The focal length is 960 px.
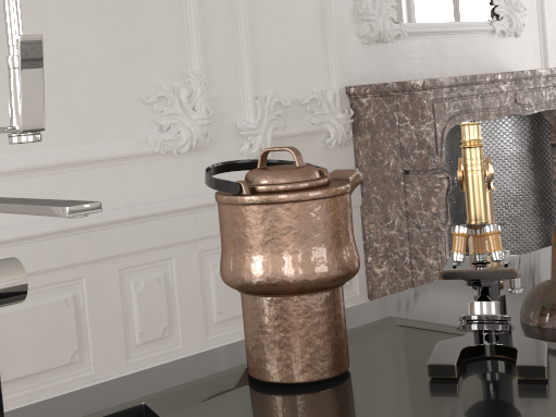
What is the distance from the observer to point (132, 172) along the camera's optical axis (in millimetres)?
4044

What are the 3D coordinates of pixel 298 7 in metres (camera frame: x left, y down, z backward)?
(-0.10, -0.99, -4.71)

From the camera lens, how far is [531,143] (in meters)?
5.82

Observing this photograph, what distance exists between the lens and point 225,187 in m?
1.16

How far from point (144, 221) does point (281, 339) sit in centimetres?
297

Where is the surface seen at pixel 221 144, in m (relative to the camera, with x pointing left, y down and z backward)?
(0.26, -0.29, -4.38)

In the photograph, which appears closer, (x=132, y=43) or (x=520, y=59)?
(x=132, y=43)

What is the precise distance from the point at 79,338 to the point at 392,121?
190 centimetres

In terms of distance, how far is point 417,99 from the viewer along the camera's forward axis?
4.68 m

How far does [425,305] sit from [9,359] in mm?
2499

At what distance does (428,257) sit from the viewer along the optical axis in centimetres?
478

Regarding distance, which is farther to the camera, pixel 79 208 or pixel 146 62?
pixel 146 62

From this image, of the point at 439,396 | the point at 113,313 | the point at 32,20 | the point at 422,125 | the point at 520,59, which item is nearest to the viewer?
the point at 439,396

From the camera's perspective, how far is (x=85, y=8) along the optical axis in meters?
3.86

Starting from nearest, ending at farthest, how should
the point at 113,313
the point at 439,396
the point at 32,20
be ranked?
1. the point at 439,396
2. the point at 32,20
3. the point at 113,313

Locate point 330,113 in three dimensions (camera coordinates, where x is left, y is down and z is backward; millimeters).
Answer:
(-259, -475, -4833)

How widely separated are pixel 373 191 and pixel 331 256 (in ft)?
12.6

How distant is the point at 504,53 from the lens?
5935 mm

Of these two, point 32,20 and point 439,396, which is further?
point 32,20

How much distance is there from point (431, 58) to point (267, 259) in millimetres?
4485

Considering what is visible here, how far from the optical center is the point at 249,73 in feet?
14.6

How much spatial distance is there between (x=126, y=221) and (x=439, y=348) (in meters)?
2.91

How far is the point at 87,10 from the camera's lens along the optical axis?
12.7 feet
